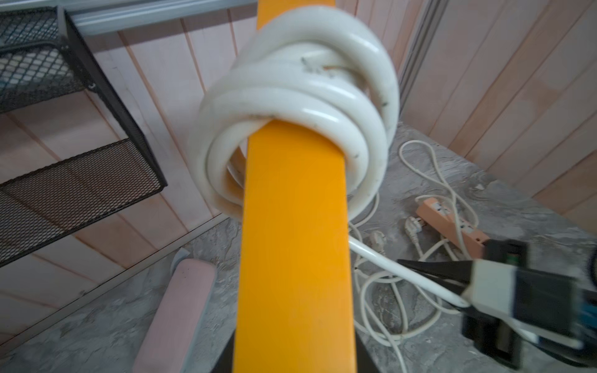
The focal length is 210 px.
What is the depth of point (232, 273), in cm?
41.1
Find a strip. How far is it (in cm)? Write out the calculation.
Pixel: (294, 226)
Opposite edges: (242, 246), (347, 246)
Apparent size = 347 - 242 = 105 px
Real size ~ 2.9 cm
Distance from the camera = focal length * real size / apparent size = 210 * 2.9 / 105 = 5.8 cm
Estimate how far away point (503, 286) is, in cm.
17.6
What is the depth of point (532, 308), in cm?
16.2
